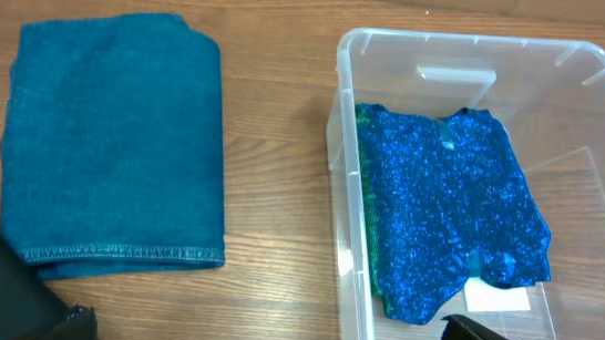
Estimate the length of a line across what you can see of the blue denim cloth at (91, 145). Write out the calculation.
True span ≈ 22.5 cm
Opposite edges: (0, 147), (221, 144)
Span in the image = √((221 - 0)² + (147 - 144)²) = 221 px
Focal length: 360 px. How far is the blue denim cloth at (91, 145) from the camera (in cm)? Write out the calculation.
Distance from the camera = focal length × true span / span in the image = 360 × 22.5 / 221 = 36.7 cm
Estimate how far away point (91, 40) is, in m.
0.394
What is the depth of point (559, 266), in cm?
39.6
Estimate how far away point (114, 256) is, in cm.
34.7
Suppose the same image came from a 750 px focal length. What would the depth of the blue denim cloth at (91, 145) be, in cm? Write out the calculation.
Distance from the camera = focal length × true span / span in the image = 750 × 22.5 / 221 = 76.4 cm
